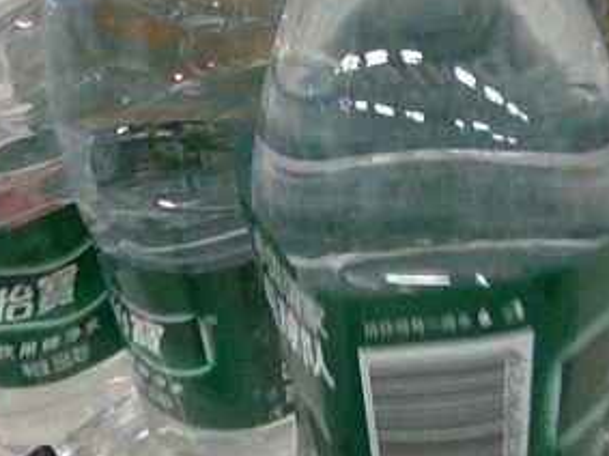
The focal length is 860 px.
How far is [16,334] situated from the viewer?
23.9 centimetres

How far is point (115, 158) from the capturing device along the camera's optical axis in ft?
0.64

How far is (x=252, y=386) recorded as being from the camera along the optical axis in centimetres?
22.0

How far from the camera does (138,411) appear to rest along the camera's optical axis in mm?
272

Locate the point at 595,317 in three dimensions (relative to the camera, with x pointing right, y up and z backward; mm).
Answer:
(38, -12, -109)

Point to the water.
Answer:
[440,323]

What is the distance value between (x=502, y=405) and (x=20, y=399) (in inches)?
7.15

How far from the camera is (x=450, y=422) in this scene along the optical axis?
112 millimetres

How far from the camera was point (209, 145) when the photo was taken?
0.628ft

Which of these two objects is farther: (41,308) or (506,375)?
(41,308)

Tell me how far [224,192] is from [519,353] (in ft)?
0.33

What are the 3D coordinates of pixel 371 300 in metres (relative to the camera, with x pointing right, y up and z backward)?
(0.008, -0.009, -0.102)

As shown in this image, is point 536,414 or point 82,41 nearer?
point 536,414

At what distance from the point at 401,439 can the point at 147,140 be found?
102mm

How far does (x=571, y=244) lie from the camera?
10.5 centimetres

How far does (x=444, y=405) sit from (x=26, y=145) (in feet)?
0.46

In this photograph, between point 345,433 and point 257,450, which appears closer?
point 345,433

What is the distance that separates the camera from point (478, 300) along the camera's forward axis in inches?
4.02
